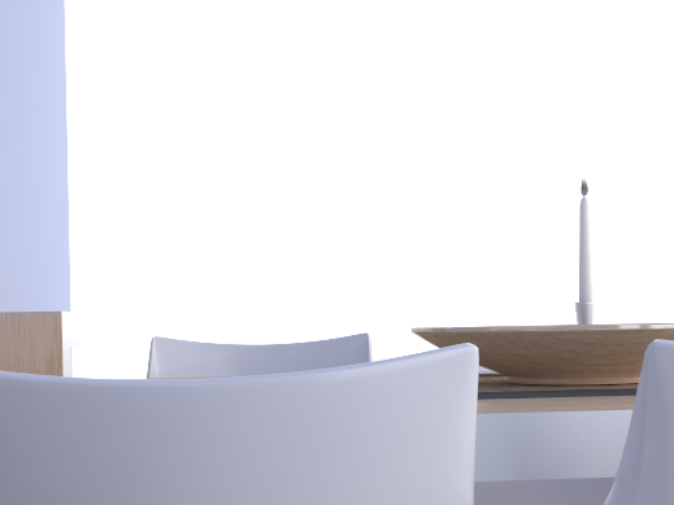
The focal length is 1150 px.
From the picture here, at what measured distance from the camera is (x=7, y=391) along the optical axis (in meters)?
0.84

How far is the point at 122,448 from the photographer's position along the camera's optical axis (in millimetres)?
825

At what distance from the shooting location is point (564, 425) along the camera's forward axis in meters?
1.12

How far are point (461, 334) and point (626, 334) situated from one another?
0.70 feet

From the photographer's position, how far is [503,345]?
4.80 ft

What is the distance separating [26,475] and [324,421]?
0.22m

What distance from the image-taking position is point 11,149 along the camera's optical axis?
137 inches

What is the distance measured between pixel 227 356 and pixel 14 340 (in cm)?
51

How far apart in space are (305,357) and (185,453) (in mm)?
1575

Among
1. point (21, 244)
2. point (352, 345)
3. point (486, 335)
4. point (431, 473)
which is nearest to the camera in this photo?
point (431, 473)

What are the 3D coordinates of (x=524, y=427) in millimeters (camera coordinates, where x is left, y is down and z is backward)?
(-184, 173, -1117)

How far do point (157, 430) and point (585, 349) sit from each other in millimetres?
747

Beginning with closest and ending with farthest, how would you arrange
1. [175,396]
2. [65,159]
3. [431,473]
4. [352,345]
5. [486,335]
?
[175,396] < [431,473] < [486,335] < [352,345] < [65,159]

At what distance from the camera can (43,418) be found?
83 centimetres

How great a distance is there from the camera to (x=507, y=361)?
4.96 feet

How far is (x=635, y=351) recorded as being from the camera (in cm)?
143

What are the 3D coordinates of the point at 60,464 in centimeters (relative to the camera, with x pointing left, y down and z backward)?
(20, 15, -83)

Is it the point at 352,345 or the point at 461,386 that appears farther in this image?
the point at 352,345

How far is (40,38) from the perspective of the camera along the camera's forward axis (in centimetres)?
388

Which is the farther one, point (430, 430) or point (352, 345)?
point (352, 345)

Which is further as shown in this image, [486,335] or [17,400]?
[486,335]

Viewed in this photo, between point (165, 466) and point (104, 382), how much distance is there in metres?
0.07

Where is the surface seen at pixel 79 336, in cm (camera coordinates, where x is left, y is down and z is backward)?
(46, 16, -214)
